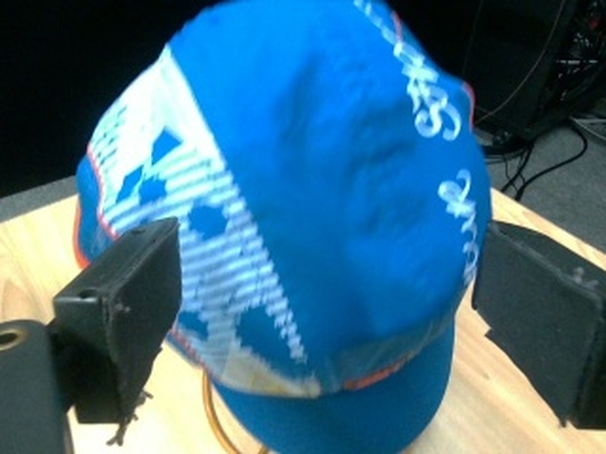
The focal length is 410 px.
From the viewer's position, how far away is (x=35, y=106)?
1048 millimetres

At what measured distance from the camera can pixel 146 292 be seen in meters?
0.077

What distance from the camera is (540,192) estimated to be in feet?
4.627

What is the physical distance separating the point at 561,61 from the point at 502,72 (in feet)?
0.851

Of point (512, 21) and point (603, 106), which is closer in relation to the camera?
point (512, 21)

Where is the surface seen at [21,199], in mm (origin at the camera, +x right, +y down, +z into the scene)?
(-849, -83, 1202)

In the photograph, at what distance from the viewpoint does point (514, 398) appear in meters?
0.299

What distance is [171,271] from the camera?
0.290 ft

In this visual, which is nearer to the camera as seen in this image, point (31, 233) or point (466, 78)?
point (31, 233)

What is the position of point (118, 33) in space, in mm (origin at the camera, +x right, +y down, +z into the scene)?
(-477, -502, 1038)

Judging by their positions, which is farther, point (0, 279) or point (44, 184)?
point (44, 184)

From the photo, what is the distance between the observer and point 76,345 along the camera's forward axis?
65 millimetres

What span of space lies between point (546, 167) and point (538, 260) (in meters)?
1.670

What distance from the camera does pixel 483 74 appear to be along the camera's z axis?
1.365 metres

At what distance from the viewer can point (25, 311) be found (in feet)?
1.159

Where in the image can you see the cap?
[311, 190]

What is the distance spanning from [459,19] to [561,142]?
68.3 cm

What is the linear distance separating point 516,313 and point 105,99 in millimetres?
1260
